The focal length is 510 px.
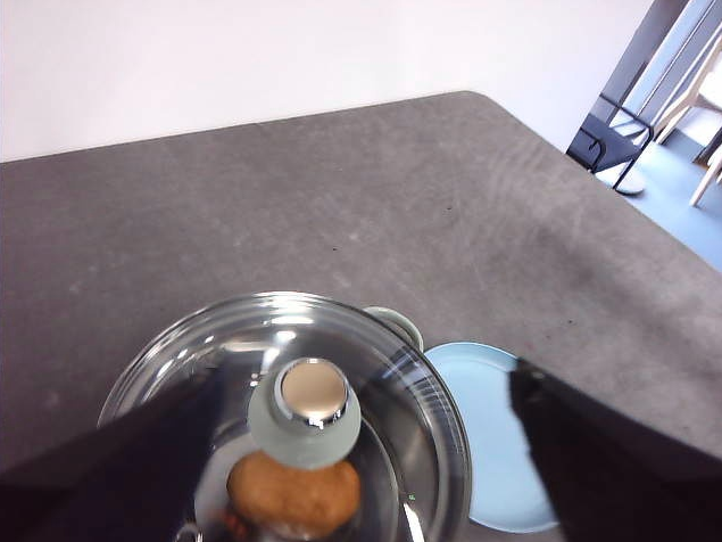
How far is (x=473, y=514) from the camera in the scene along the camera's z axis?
1.546ft

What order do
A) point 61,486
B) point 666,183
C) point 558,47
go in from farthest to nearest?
1. point 666,183
2. point 558,47
3. point 61,486

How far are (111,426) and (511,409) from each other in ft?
0.233

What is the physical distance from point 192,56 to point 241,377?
50.0 cm

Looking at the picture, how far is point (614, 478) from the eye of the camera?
71 mm

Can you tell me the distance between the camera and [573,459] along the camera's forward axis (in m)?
0.083

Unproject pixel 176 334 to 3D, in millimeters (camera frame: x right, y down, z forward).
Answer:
(-135, 46, 383)

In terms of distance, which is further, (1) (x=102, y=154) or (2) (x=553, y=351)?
(1) (x=102, y=154)

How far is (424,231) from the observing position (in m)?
0.755

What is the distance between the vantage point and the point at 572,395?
89 mm

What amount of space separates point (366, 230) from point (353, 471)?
41.2 centimetres

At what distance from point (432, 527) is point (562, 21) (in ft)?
3.940

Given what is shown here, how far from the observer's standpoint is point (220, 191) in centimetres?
70.4

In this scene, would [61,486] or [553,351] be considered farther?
[553,351]

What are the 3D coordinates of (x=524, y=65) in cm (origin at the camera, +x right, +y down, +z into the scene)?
(38.9, -48.8, 122.9)

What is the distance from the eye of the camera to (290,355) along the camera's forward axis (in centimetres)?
42.1

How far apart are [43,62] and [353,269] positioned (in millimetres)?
429

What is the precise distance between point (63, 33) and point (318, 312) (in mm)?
455

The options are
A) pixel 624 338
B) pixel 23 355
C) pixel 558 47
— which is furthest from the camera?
pixel 558 47

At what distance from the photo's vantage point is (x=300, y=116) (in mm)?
894

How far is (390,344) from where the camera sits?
425mm

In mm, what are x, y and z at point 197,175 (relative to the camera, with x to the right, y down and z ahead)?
(-225, -131, 715)
